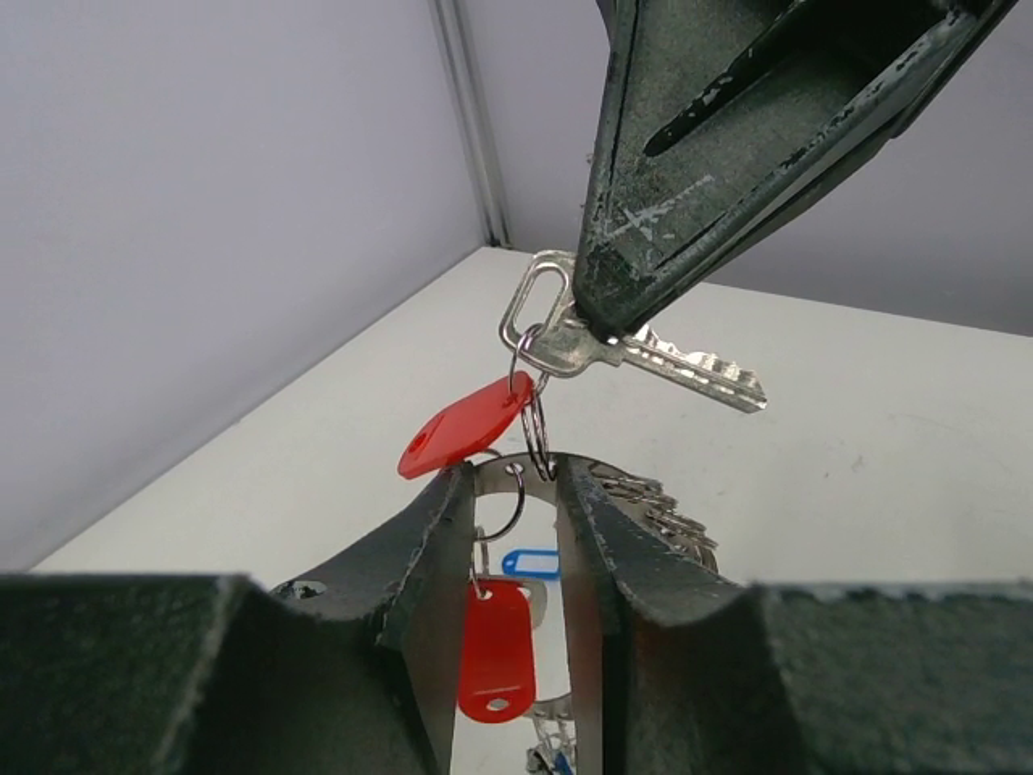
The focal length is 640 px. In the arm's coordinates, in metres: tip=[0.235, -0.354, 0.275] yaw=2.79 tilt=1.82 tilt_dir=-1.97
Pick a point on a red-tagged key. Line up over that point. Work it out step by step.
Red-tagged key: at (464, 428)
Spot straight below the gripper: (519, 479)
Gap right in the picture ~ -0.011 m
Gap up in the picture ~ 0.007 m
Picture right, in the arm's axes = (cos(yaw), sin(yaw)) = (cos(2.79), sin(2.79)) = (-0.939, 0.344)
Picture up, in the arm's axes = (-sin(yaw), cos(yaw)) = (-0.344, -0.939)
Move = gap right * picture right + gap up * picture up = -0.011 * (-0.939, 0.344) + 0.007 * (-0.344, -0.939) = (0.008, -0.010) m
Target = tip + move = (0.235, -0.354) + (0.008, -0.010) = (0.243, -0.364) m
Distance to move = sqrt(0.008**2 + (-0.010)**2) = 0.013 m
Lined up before moving (within 0.02 m)? 0.013 < 0.02, so yes
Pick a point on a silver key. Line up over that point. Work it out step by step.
Silver key: at (560, 347)
Spot straight below the gripper: (519, 479)
Gap right in the picture ~ 0.015 m
Gap up in the picture ~ 0.001 m
Picture right, in the arm's axes = (cos(yaw), sin(yaw)) = (cos(2.79), sin(2.79)) = (-0.939, 0.344)
Picture up, in the arm's axes = (-sin(yaw), cos(yaw)) = (-0.344, -0.939)
Move = gap right * picture right + gap up * picture up = 0.015 * (-0.939, 0.344) + 0.001 * (-0.344, -0.939) = (-0.014, 0.004) m
Target = tip + move = (0.235, -0.354) + (-0.014, 0.004) = (0.221, -0.350) m
Distance to move = sqrt((-0.014)**2 + 0.004**2) = 0.015 m
Lined up before moving (within 0.02 m)? 0.015 < 0.02, so yes
